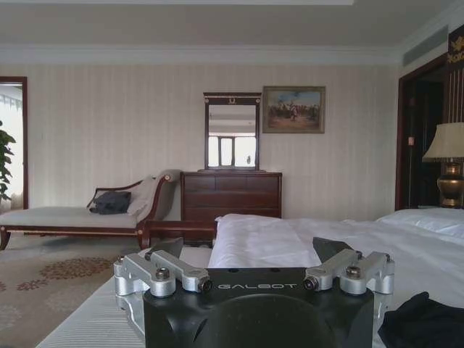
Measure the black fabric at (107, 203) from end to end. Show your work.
True size: about 36.9 cm
Edges: (95, 203), (129, 203)
Apparent size = 129 - 95 = 34 px
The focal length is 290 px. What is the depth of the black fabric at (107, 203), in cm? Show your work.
Distance from the camera = focal length * true size / apparent size = 290 * 36.9 / 34 = 314.7 cm
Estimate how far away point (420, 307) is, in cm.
49.2
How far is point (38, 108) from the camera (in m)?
3.70
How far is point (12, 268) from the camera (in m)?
2.51
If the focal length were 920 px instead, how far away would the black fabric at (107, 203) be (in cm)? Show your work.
Distance from the camera = focal length * true size / apparent size = 920 * 36.9 / 34 = 998.5 cm
